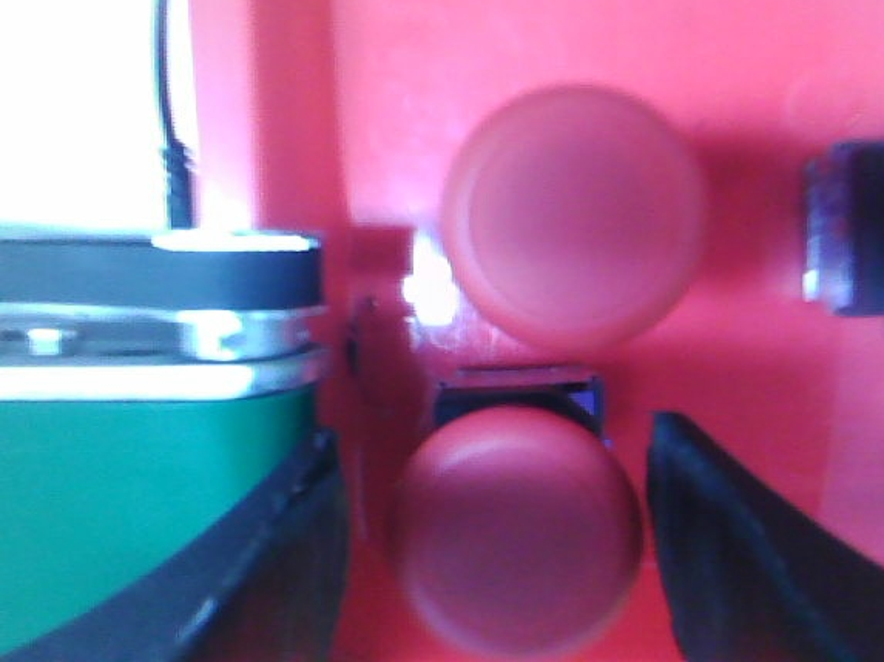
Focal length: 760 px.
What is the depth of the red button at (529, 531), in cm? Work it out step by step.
Physical size ~ 3.6 cm
Opposite edges: (394, 531), (641, 531)
Size in pixels = 641 - 394 = 247 px
Depth = focal length * physical size / size in pixels = 760 * 3.6 / 247 = 11.1 cm
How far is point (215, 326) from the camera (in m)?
0.117
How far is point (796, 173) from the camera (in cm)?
18.1
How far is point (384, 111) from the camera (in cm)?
18.4
